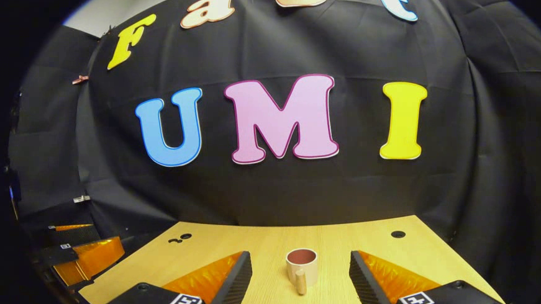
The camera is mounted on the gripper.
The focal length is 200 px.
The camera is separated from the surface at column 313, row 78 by 573 millimetres.
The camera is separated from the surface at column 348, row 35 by 518 millimetres.
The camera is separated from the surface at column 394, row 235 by 516 millimetres.
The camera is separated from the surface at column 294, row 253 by 427 millimetres.
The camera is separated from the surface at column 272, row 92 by 602 millimetres.
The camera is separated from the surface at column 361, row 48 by 520 millimetres.
